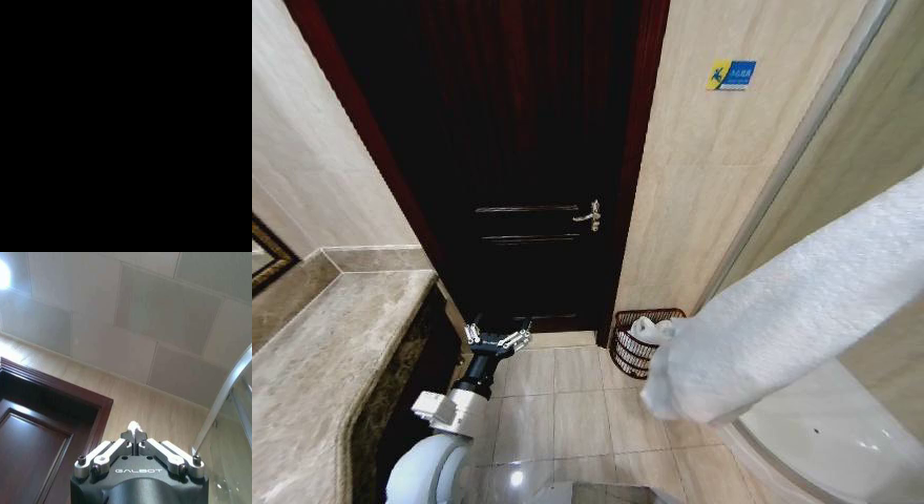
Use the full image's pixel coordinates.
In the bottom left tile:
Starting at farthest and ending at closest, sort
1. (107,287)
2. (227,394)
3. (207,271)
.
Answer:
1. (107,287)
2. (207,271)
3. (227,394)

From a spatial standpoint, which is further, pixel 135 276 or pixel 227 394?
pixel 135 276

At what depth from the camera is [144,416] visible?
3.726 ft

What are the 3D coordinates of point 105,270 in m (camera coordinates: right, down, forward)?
(-0.126, -0.484, 1.040)

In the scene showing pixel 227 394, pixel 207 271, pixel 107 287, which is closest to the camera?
pixel 227 394

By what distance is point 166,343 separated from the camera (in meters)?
1.144

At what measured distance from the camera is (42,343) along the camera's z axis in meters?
1.375

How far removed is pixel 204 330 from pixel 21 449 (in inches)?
47.15

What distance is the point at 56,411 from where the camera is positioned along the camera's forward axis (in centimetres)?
115.3

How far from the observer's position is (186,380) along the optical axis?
1219 mm

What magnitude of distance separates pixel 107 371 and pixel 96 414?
0.320 metres

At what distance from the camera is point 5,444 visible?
0.949m

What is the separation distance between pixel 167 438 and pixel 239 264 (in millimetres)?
806

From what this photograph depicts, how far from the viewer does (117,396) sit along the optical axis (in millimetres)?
1204

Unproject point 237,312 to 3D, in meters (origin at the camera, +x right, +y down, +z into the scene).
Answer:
(0.631, -0.278, 0.980)

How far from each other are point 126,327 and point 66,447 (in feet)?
2.255

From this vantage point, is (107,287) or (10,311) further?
(10,311)

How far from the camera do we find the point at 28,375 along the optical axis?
1142 millimetres

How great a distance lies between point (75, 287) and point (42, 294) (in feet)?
0.881

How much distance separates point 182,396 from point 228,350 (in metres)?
0.382

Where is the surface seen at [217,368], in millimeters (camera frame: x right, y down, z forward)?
(606, -45, 1137)

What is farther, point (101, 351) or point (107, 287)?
point (101, 351)

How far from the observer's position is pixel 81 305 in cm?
116.3
